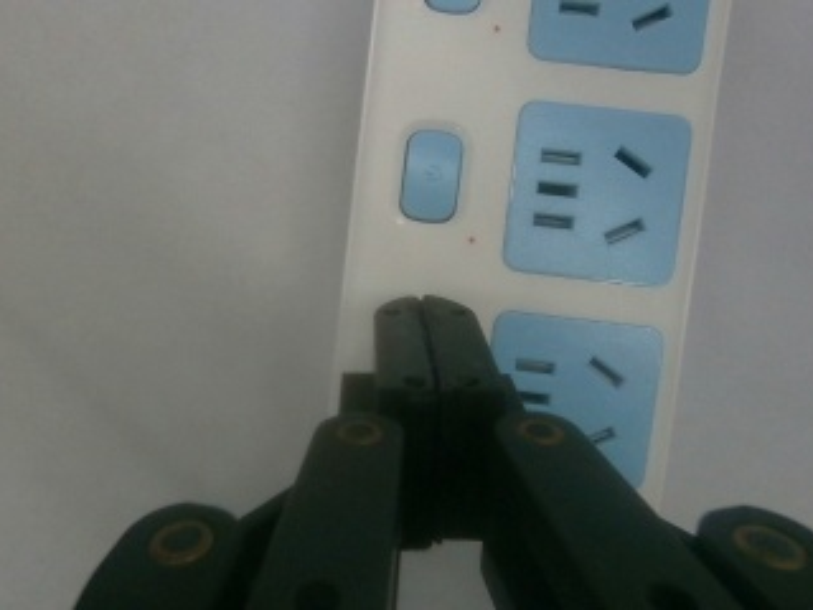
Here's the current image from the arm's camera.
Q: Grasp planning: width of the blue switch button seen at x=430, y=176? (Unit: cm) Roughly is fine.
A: Just about 1cm.
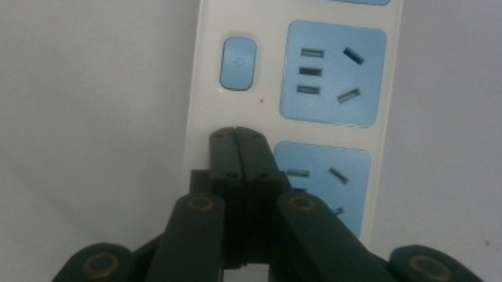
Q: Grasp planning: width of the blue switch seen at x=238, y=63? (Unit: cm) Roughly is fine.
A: Just about 1cm.
